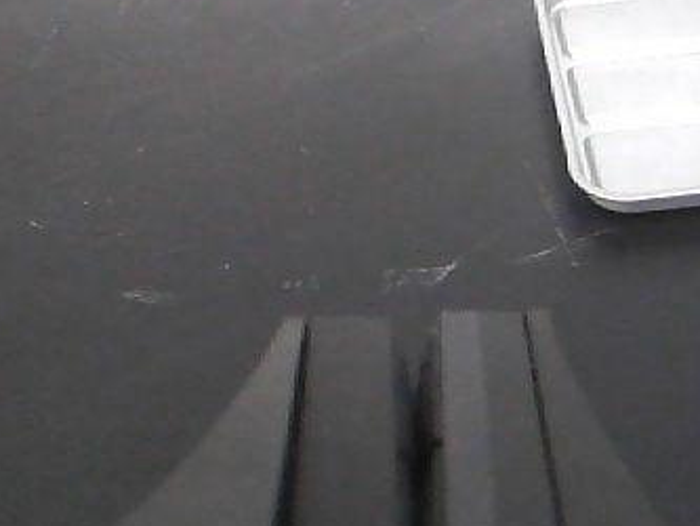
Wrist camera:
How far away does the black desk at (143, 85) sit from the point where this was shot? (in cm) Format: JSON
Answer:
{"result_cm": 44.4}
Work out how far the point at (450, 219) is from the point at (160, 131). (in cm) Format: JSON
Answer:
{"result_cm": 13.4}
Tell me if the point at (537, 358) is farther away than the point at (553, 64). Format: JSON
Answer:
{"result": false}
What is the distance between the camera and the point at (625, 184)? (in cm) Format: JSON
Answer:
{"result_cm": 34.2}
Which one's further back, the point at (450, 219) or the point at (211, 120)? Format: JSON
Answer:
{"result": "point at (211, 120)"}
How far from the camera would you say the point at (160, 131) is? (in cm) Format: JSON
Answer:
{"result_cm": 41.5}
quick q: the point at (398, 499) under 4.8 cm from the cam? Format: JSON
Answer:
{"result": false}
